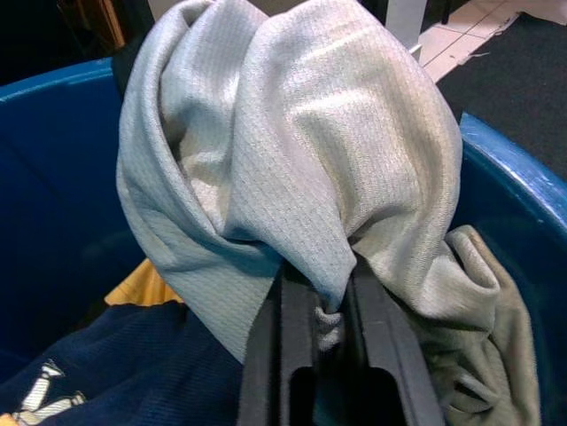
Camera-to-point (236, 274) range?
Answer:
The camera depth at point (236, 274) is 108 mm.
Camera-to-point (500, 331) range?
Answer:
The camera depth at point (500, 331) is 123 mm.
Camera-to-point (250, 358) range?
Answer:
The camera depth at point (250, 358) is 70 mm.
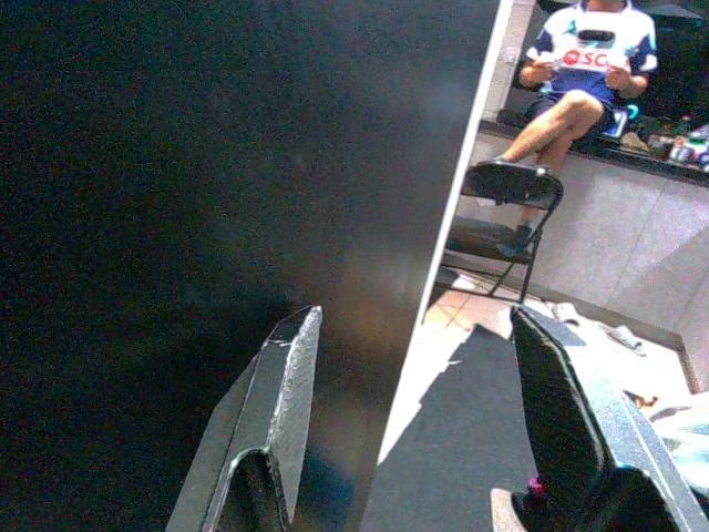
Camera-to-point (622, 493) range?
Answer:
The camera depth at point (622, 493) is 66 mm.
Camera-to-point (312, 75) range?
Answer:
The camera depth at point (312, 75) is 109 mm.
Camera-to-point (575, 508) range?
Answer:
The camera depth at point (575, 508) is 73 mm.
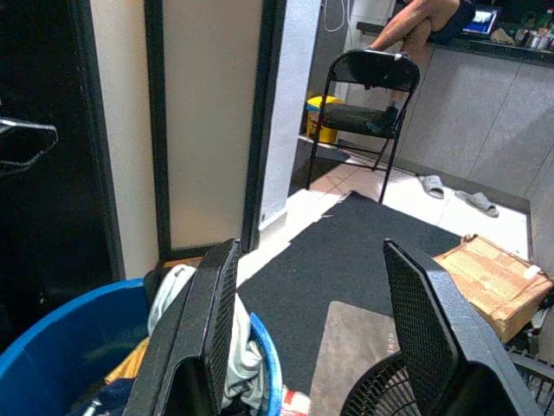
Camera-to-point (352, 325) range?
Answer:
The camera depth at point (352, 325) is 1112 mm.
Camera-to-point (59, 389) range?
Answer:
The camera depth at point (59, 389) is 449 mm.
Camera-to-point (276, 144) range?
Answer:
The camera depth at point (276, 144) is 1225 mm.
